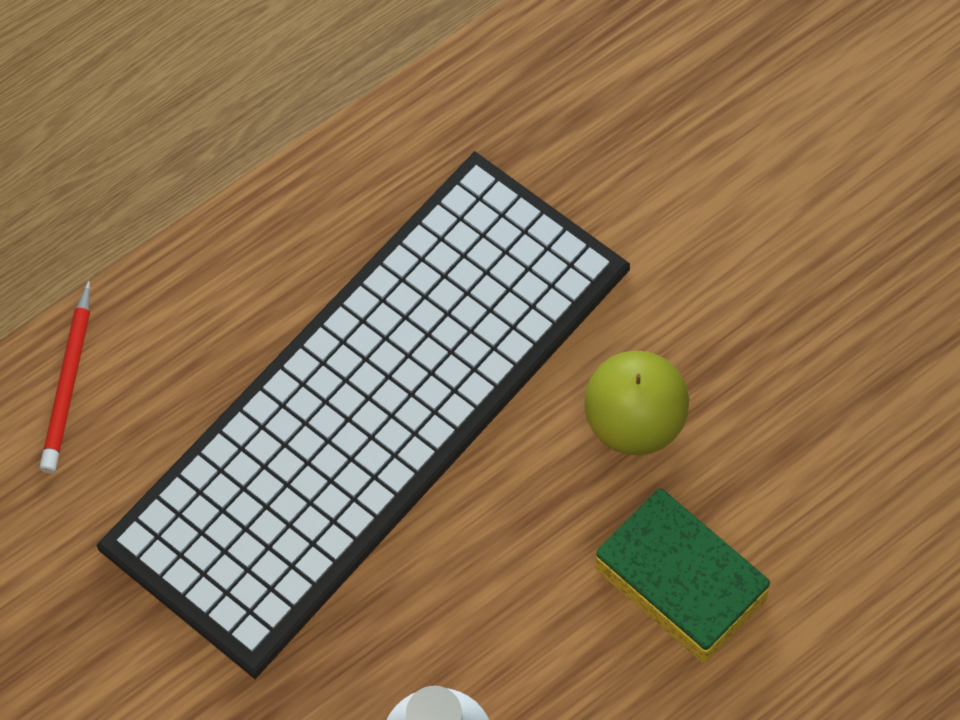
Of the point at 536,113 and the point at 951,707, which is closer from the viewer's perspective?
the point at 951,707

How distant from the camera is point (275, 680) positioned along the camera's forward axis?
1.648m

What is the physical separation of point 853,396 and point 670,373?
0.128m

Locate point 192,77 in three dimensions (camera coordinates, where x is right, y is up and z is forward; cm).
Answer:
(-29.1, 28.6, 277.8)

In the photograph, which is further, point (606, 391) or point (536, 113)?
point (536, 113)

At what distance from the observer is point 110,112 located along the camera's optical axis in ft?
9.063

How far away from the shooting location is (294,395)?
5.623 ft

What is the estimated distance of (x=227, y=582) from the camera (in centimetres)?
165.8

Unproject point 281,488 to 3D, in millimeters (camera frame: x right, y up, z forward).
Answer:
(-122, -79, 1686)

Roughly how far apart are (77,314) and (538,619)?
1.168 feet

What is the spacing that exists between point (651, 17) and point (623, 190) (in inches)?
5.28

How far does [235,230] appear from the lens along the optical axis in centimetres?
178.1

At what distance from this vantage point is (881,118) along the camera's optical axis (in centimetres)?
180.6

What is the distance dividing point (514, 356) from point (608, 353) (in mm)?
62

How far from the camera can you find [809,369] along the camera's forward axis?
68.06 inches

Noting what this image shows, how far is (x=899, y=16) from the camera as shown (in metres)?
1.839
